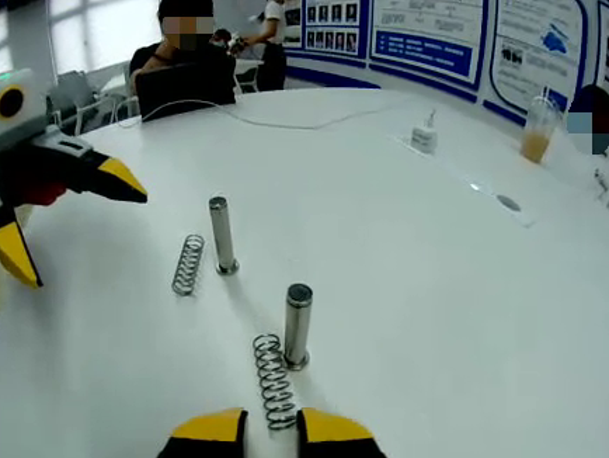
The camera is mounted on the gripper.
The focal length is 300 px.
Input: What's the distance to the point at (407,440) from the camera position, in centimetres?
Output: It's 11.8 centimetres away.
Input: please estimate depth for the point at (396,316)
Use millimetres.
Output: 186 millimetres.
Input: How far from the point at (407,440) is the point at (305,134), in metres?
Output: Looks like 0.444 metres.
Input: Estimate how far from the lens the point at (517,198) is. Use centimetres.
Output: About 37.1 centimetres.
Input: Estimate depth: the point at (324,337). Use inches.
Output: Depth: 6.7 inches.
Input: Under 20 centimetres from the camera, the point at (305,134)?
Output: no
